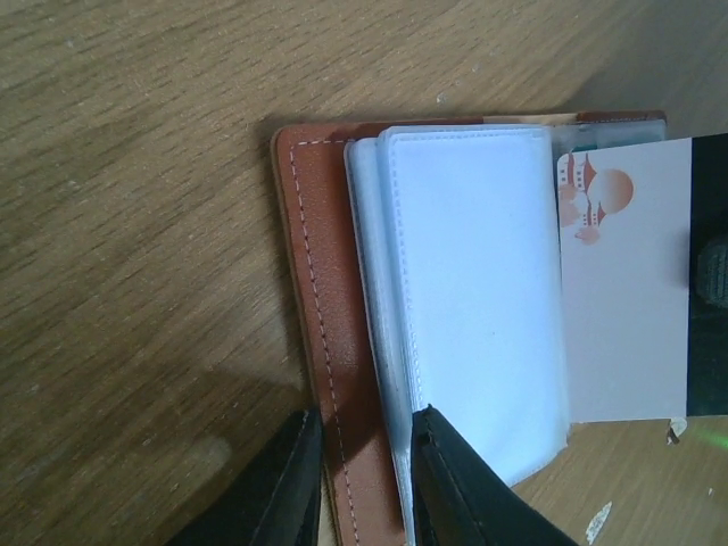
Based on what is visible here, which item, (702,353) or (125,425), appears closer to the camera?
(125,425)

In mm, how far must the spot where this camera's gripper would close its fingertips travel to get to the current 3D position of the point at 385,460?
15

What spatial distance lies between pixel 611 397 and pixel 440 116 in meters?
0.099

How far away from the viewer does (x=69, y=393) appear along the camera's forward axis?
0.241 feet

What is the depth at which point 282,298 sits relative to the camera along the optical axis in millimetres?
93

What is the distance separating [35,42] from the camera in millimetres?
68

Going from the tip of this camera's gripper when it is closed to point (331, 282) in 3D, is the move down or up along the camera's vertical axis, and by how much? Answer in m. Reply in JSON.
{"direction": "up", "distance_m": 0.033}

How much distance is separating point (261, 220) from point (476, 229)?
0.169 ft

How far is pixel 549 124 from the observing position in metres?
0.130

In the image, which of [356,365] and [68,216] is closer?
[68,216]

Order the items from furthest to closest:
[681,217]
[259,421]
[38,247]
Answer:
[681,217], [259,421], [38,247]

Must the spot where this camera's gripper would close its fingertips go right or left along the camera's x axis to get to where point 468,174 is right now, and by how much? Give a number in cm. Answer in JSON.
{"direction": "right", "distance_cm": 2.4}

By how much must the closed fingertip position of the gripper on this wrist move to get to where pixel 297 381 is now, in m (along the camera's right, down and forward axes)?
(-0.015, -0.012, 0.001)

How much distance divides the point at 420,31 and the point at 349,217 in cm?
5.3

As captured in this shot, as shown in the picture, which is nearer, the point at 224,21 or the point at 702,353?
the point at 224,21

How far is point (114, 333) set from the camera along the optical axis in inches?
3.01

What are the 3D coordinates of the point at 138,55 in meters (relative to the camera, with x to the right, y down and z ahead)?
(-0.039, -0.038, 0.076)

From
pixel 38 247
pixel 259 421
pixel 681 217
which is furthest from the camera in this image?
pixel 681 217

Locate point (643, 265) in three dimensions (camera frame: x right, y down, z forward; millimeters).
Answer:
(80, -3, 126)

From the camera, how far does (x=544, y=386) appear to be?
130mm

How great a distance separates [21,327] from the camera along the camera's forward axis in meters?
0.069

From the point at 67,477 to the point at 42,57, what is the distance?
6.8 cm

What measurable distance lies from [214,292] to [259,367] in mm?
18

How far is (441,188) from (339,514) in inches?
3.06

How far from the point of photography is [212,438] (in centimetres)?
8.7

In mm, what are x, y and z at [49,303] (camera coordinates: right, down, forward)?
(-51, 4, 71)

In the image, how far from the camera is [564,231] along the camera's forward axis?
12.9cm
